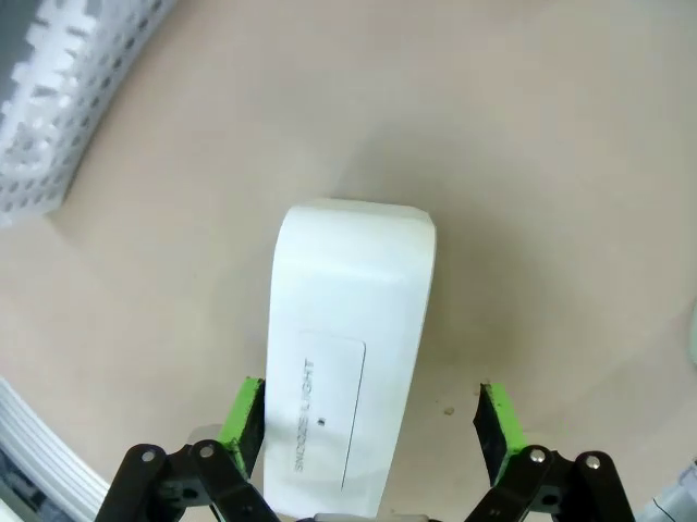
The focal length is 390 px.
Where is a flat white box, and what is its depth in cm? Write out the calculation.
Pixel: (349, 325)
Edges: (267, 352), (413, 368)
Size in pixels = sqrt((413 - 267)^2 + (368 - 352)^2) = 147 px
Actual size: about 4.8 cm
Distance = focal length * actual size / size in pixels = 390 * 4.8 / 147 = 12.7 cm
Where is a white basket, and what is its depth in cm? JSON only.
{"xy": [54, 98], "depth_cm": 13.1}
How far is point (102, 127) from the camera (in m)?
0.180
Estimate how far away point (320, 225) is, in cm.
12.1
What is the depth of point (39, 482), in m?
0.509
